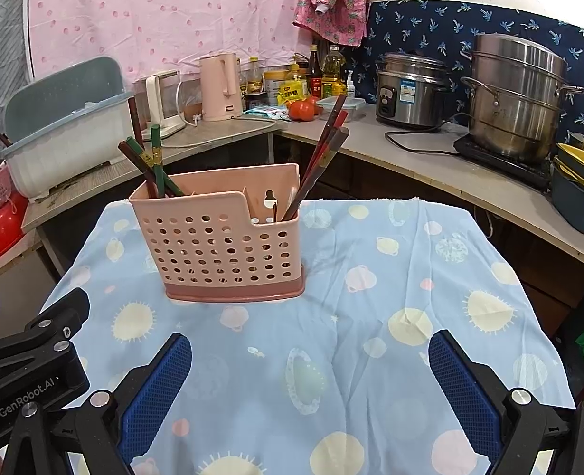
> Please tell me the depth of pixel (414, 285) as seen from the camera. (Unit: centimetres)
The camera is 34.4 cm from pixel (414, 285).
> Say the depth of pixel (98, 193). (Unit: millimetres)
Estimated at 583 mm.
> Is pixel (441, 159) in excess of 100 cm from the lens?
No.
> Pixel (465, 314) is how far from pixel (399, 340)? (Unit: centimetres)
Around 9.4 cm.
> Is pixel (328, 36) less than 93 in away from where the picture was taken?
Yes.
